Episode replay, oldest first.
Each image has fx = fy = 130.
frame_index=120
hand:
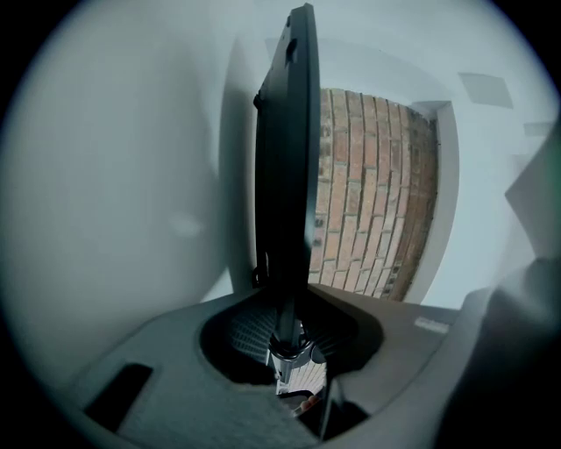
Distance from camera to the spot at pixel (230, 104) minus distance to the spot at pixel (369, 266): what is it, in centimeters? -43.8 centimetres
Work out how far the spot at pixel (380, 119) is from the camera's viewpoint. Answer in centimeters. 37.5 centimetres
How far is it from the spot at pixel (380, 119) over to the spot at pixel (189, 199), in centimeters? 67.8 centimetres
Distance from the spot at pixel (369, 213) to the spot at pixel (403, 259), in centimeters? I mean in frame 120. 35.4 centimetres
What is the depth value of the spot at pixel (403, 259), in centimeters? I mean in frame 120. 52.3 centimetres
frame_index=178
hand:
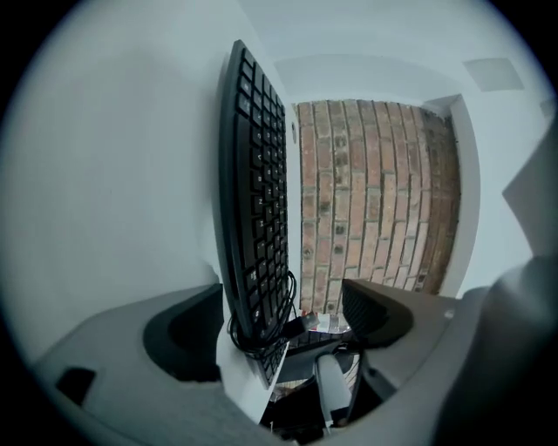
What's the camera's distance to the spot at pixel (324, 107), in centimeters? 42.0 centimetres
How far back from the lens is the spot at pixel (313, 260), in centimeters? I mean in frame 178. 54.5 centimetres
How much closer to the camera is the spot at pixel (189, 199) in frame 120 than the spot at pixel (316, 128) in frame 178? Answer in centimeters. 36.8 centimetres
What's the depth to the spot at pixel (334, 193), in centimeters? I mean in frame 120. 46.9 centimetres
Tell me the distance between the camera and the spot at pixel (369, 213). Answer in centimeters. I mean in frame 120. 48.0 centimetres
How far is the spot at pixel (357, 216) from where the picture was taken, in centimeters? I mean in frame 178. 46.8 centimetres
